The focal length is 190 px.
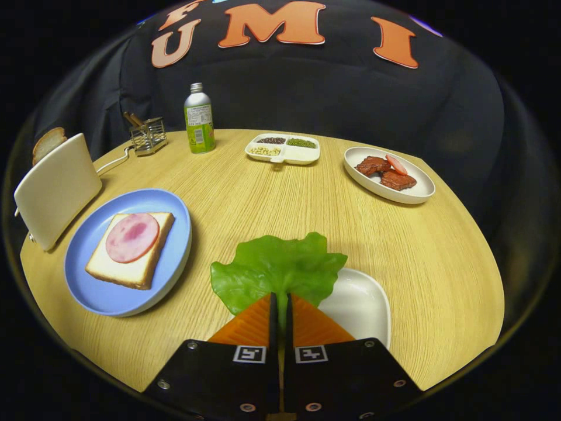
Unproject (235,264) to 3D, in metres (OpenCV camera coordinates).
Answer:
(-0.038, 0.052, 0.154)

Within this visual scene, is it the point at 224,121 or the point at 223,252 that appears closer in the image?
the point at 223,252

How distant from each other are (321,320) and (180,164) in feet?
1.40

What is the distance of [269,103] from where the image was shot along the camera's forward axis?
1.889 ft

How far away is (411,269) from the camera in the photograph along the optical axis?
0.604 feet

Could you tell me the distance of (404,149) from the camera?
0.56m

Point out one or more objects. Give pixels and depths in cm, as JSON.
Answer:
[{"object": "leafy greens", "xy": [277, 272], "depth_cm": 14.7}, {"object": "white tray", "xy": [362, 303], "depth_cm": 14.9}, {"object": "bread", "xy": [126, 271], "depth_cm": 13.6}]

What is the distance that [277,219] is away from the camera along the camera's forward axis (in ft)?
0.82

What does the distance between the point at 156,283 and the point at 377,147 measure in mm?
682

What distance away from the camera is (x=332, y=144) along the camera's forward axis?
1.706ft

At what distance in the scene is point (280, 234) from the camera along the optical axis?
0.23 meters

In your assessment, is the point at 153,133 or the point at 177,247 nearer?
the point at 177,247

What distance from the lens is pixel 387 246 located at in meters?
0.21

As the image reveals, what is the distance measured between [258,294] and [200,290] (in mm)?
67

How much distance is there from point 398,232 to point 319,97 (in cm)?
54.6

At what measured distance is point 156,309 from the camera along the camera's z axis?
13.3cm

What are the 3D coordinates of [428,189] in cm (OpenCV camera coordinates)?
(30.2, -5.3, 30.4)

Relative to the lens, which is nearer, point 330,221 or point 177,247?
point 177,247
